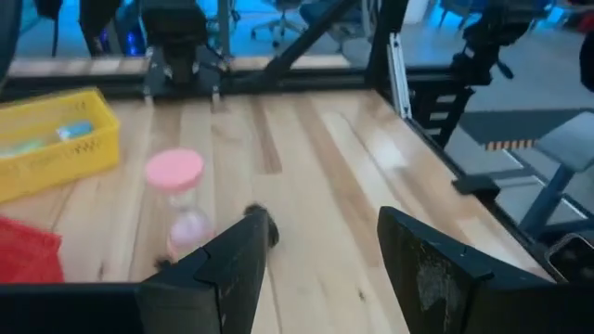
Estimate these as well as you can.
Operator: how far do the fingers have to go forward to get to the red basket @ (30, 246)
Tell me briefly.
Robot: Still 4.1 inches.
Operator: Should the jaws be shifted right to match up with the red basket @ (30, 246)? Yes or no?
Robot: no
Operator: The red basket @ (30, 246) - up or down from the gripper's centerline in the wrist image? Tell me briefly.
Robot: I'd say down.
